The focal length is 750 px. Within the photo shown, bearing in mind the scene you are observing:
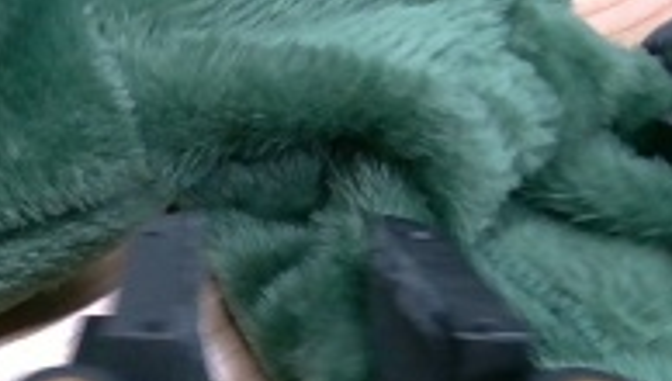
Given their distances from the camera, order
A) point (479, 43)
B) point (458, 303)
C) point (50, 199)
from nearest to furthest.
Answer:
point (458, 303)
point (50, 199)
point (479, 43)

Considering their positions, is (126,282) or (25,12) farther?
(25,12)

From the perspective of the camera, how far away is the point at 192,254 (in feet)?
0.30

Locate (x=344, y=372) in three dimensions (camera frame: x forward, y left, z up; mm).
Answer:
(98, -1, -24)

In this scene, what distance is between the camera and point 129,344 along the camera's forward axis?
71 millimetres

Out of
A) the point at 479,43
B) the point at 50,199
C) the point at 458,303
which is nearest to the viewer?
the point at 458,303

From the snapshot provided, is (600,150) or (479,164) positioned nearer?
(479,164)

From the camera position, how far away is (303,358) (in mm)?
104

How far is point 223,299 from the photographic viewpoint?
0.12 meters

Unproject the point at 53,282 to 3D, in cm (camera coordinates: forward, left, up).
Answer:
(10.9, 4.3, -1.4)

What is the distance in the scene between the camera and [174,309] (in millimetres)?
77

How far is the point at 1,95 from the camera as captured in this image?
0.338ft

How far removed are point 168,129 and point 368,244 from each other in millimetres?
37

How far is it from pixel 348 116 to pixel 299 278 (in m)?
0.03

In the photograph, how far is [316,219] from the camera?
124mm

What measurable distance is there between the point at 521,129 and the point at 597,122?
0.103ft

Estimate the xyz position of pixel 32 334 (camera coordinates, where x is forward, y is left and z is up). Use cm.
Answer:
(10.8, 4.6, -2.2)

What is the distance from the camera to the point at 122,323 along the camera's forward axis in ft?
0.24

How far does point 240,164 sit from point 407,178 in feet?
0.09

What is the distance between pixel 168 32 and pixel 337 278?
4.8cm

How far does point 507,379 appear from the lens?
0.07 m

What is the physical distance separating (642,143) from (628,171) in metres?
0.01

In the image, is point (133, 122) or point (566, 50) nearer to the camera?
point (133, 122)
